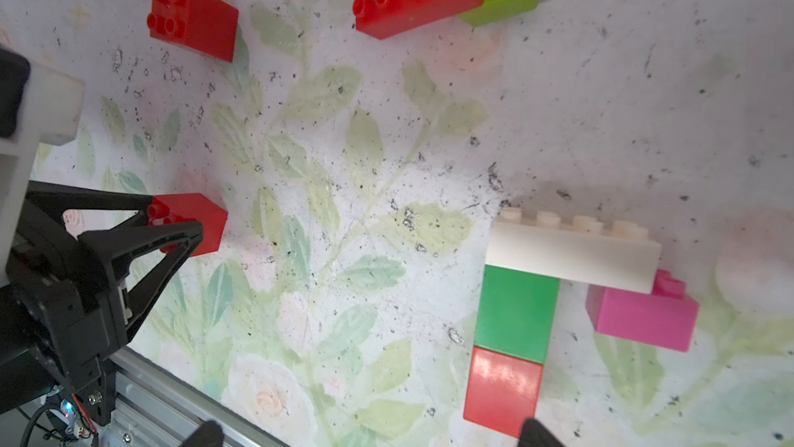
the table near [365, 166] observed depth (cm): 22
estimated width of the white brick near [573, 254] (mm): 28
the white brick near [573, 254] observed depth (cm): 15
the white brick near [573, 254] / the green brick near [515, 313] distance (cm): 3
